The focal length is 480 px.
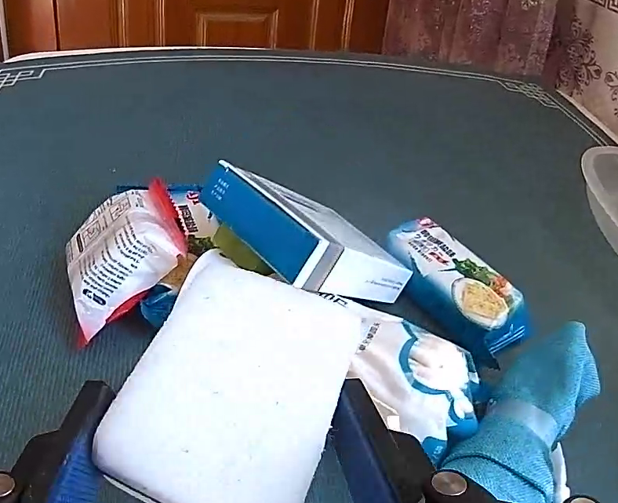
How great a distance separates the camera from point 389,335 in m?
0.180

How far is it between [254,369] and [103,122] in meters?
0.324

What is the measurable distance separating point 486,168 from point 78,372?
0.347 meters

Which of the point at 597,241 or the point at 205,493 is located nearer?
the point at 205,493

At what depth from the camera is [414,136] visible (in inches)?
16.09

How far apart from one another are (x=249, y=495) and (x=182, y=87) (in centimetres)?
40.2

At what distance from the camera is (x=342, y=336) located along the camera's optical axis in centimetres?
11.2

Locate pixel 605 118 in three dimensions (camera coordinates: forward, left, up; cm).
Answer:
(58.6, -43.6, 18.9)

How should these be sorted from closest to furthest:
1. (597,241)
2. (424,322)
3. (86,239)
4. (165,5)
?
(86,239) → (424,322) → (597,241) → (165,5)

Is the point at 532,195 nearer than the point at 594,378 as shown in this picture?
No

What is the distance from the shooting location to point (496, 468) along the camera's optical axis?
148mm

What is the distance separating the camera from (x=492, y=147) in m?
0.424

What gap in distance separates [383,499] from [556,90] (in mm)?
708

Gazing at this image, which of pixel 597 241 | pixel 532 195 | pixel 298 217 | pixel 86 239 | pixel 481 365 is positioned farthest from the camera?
pixel 532 195

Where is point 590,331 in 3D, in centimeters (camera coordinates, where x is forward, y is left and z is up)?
(26.4, -17.9, -4.7)

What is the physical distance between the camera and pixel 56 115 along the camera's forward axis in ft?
1.168

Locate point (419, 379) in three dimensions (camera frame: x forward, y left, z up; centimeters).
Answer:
(16.8, -4.1, -4.6)

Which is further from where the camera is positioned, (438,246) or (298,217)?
(438,246)

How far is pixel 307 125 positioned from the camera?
0.392m

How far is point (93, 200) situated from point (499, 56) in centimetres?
62.4

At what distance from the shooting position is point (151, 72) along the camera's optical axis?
44.2 centimetres

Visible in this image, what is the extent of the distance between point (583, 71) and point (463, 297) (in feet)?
1.857

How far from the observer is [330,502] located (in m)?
0.168
